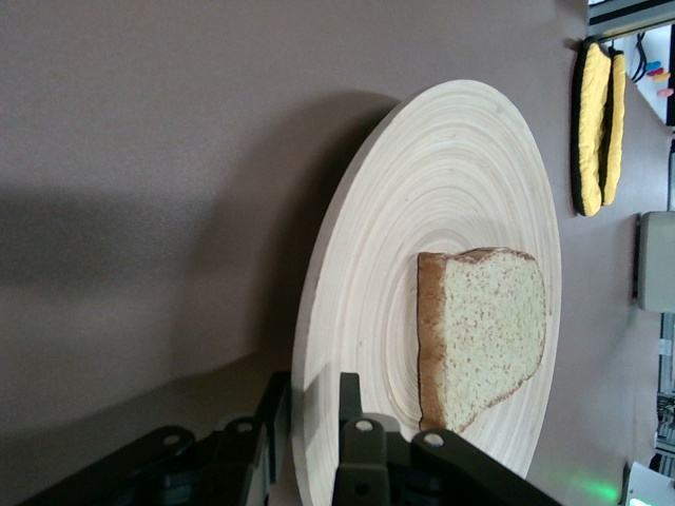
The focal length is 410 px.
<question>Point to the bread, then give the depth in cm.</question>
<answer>(x=490, y=332), 28 cm</answer>
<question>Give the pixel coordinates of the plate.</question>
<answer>(x=454, y=170)</answer>
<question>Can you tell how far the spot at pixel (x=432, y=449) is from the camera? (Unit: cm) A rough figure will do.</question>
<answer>Approx. 11 cm.</answer>
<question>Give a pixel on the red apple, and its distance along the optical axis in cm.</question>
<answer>Red apple not found.</answer>
